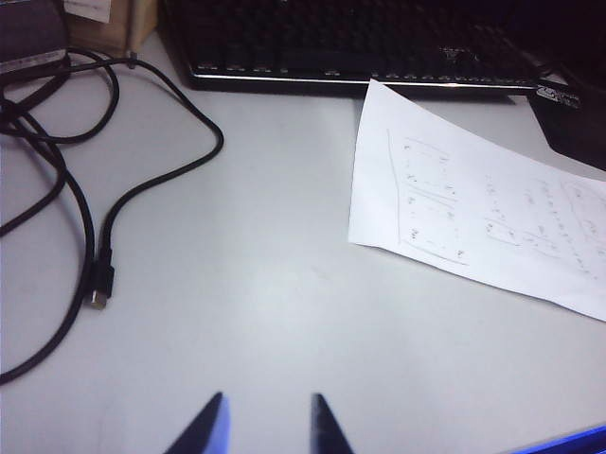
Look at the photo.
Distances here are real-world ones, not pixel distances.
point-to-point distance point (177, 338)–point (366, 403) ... 9.9 cm.
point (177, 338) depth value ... 20.8 cm.
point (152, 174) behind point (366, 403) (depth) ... 6.1 cm.
